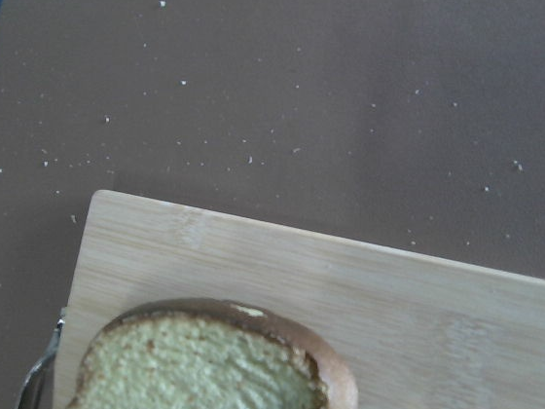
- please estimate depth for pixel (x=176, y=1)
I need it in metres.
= 0.221
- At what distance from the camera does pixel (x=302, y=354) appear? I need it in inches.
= 5.7
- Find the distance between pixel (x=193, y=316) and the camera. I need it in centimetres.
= 15.5
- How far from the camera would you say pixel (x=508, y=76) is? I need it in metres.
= 0.175
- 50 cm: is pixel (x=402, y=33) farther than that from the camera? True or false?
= False.
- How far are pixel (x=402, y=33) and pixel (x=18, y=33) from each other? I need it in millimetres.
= 205
